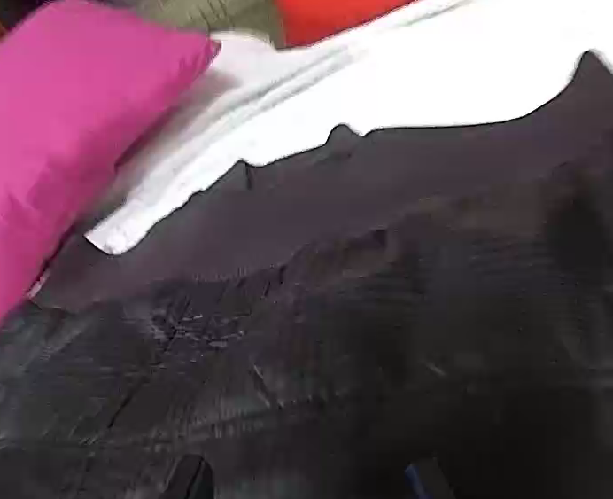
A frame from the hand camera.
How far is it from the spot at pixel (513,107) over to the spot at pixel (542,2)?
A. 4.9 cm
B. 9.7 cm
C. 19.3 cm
C
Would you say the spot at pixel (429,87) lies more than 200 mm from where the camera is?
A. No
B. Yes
B
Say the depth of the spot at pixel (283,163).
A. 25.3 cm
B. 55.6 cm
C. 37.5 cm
C
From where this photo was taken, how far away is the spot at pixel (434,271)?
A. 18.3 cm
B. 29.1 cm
A
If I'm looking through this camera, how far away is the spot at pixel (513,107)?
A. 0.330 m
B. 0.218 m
A
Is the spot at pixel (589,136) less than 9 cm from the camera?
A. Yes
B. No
B
